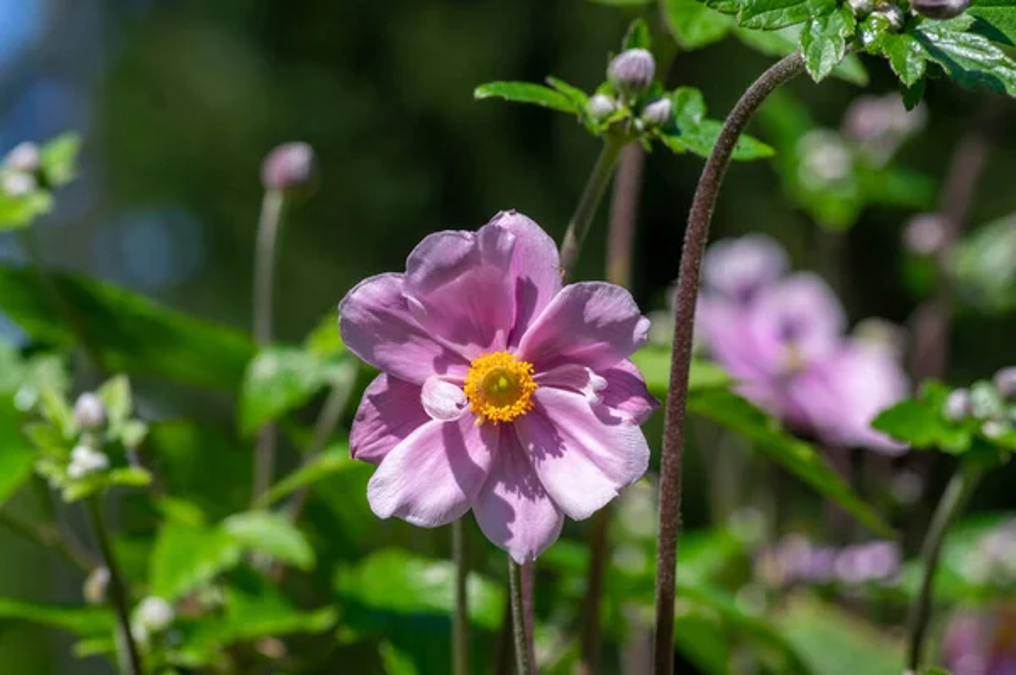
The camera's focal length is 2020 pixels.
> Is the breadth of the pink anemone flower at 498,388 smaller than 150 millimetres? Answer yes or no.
yes
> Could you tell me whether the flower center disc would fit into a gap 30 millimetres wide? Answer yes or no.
yes
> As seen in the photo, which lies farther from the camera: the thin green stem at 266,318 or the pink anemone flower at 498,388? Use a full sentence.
Between the thin green stem at 266,318 and the pink anemone flower at 498,388, the greater distance from the camera belongs to the thin green stem.
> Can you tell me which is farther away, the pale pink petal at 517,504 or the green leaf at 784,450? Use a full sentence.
Measured from the camera, the farther of the pale pink petal at 517,504 and the green leaf at 784,450 is the green leaf.
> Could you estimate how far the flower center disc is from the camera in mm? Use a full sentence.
From the lens, the flower center disc is about 400 millimetres away.
